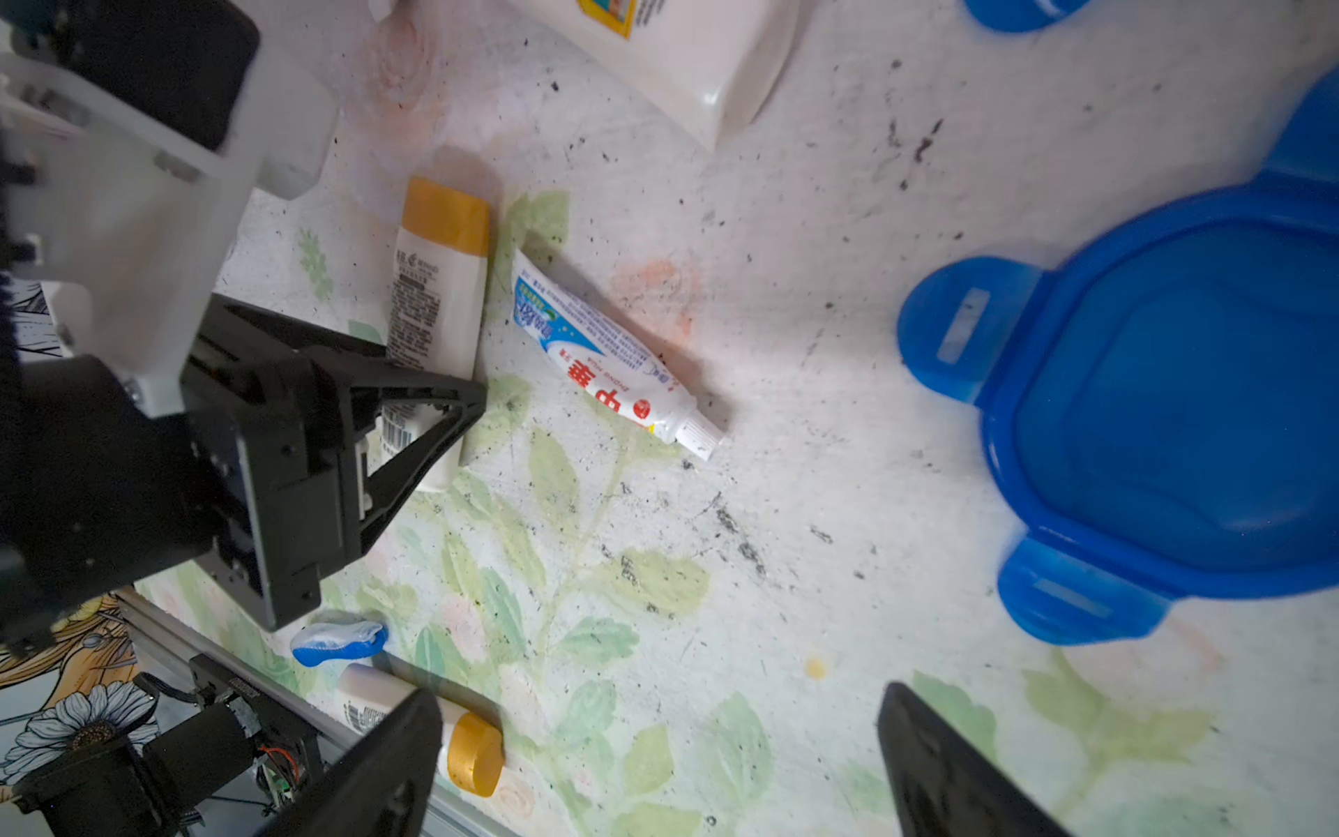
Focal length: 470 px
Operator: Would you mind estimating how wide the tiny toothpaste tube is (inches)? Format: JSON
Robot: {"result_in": 1.0}
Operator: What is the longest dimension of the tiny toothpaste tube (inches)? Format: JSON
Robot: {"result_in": 3.8}
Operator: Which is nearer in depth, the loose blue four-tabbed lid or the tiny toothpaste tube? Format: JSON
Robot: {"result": "loose blue four-tabbed lid"}
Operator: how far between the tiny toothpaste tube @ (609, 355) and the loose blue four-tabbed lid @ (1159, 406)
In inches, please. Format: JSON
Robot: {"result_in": 5.9}
